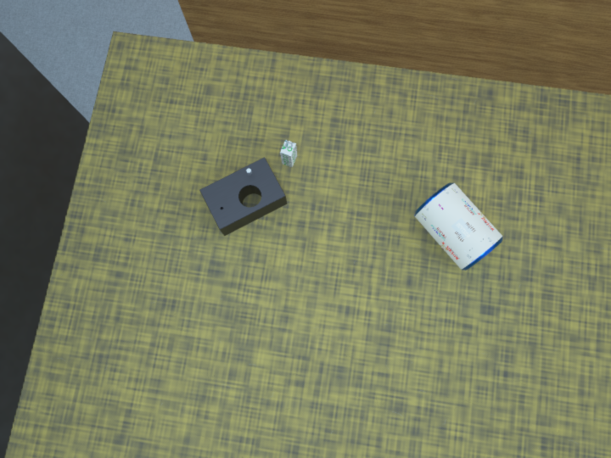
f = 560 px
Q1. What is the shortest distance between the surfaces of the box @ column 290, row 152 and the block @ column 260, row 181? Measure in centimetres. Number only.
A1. 2.3

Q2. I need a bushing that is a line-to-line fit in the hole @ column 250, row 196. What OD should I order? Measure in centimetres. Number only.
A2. 3.4

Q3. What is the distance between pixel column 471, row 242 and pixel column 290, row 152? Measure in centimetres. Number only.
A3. 28.6

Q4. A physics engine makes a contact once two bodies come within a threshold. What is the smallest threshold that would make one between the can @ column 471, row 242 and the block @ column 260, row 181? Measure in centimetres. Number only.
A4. 19.0

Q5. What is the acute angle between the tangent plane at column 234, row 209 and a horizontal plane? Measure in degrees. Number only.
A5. 0

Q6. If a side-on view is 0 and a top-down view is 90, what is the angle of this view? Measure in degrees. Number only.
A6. 77

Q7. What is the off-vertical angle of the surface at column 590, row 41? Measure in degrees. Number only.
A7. 0

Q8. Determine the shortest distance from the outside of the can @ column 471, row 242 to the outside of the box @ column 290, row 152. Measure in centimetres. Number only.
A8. 19.8

